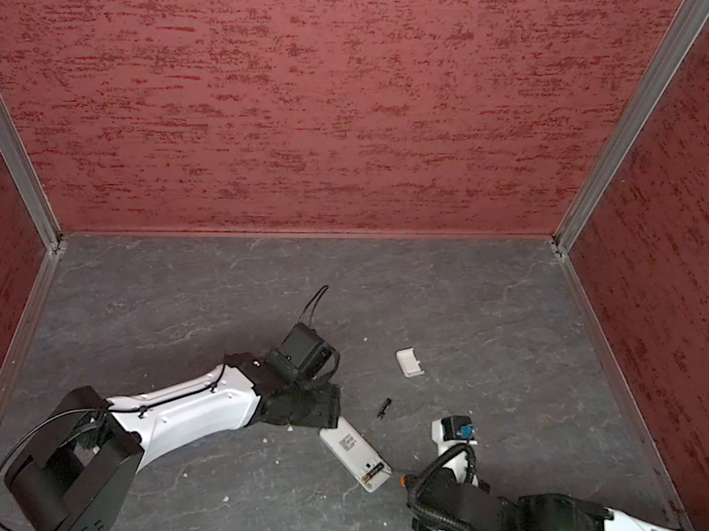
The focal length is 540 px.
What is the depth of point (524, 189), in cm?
117.1
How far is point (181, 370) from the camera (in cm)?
101.9
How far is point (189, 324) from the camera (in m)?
1.083
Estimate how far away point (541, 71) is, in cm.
96.7
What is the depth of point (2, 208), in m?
1.074
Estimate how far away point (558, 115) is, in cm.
103.5
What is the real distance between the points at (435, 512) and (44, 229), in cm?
105.3
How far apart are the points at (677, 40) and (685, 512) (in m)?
0.791
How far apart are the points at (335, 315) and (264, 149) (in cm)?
36.6
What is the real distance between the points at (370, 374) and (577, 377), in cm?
39.1
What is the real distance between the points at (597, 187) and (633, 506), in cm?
64.4
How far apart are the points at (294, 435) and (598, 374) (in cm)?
59.2
